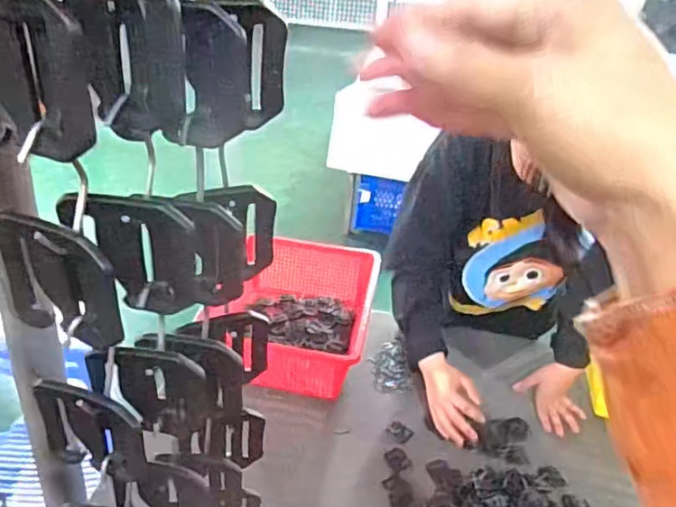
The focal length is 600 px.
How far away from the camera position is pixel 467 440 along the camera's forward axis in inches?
39.81

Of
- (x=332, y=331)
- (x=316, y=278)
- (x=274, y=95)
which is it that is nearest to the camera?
(x=274, y=95)

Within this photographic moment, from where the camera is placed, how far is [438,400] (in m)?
1.05

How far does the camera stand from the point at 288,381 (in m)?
1.09

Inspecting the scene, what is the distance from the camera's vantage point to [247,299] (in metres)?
1.42

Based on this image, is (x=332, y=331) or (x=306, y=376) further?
(x=332, y=331)

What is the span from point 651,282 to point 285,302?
1216 millimetres

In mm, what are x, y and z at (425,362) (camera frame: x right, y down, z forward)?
(157, 203, 1106)

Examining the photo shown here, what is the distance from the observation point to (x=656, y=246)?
20.6 cm

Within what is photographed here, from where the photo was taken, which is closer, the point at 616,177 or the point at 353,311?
the point at 616,177

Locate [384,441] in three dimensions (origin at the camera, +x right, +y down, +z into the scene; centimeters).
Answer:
(7.9, 33.3, 104.2)

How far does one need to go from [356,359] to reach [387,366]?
0.620 feet

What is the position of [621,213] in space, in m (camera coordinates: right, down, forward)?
(0.093, -0.012, 0.212)

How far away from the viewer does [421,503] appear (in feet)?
3.03

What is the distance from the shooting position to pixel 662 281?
207mm

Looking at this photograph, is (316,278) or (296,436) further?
(316,278)

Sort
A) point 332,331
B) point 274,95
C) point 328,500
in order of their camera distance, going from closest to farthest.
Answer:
point 274,95 < point 328,500 < point 332,331

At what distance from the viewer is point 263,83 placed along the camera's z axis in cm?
19.2

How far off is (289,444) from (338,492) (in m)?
0.12

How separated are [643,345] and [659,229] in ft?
0.13

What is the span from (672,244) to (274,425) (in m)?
0.91

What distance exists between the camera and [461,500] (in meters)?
0.92

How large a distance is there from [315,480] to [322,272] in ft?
1.82
